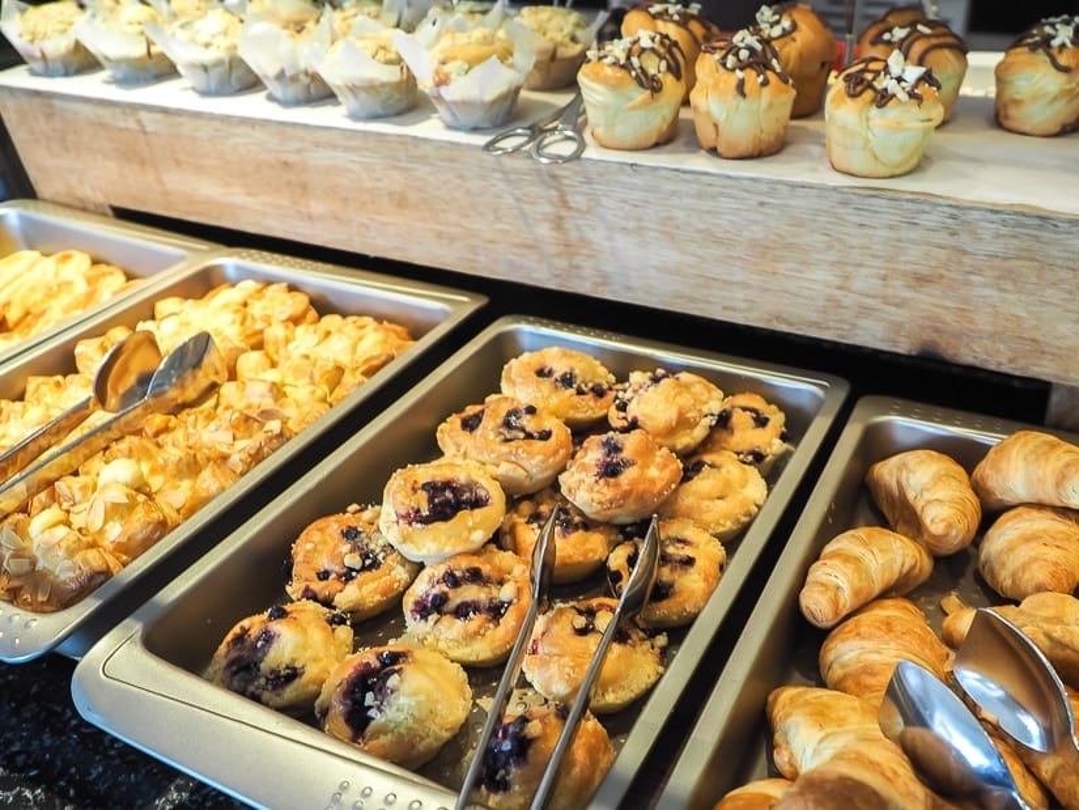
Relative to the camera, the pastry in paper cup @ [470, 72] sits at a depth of 902 millimetres.
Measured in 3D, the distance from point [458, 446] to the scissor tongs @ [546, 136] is 205 millimetres.
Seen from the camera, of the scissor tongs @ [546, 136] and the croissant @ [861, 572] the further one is the scissor tongs.
